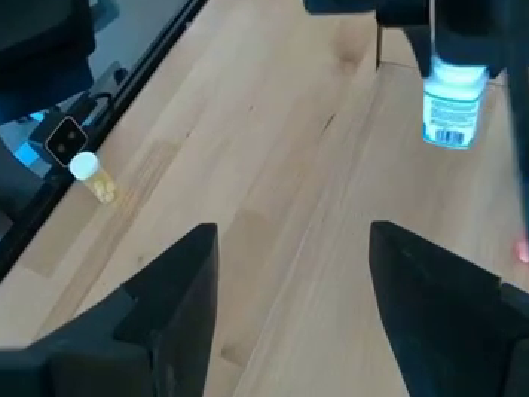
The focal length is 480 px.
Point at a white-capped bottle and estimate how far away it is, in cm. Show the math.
Location: (456, 84)
Endpoints: (424, 97), (481, 110)
Size in the image = √((481 − 424)² + (110 − 97)²) = 58 px
Actual size ≈ 3.9 cm
Depth = focal length × actual size / size in the image = 480 × 3.9 / 58 = 32.3 cm
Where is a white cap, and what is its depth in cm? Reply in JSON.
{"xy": [83, 167], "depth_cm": 45.4}
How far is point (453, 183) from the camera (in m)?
0.40
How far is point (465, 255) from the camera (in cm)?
36.2
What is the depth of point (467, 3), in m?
0.22
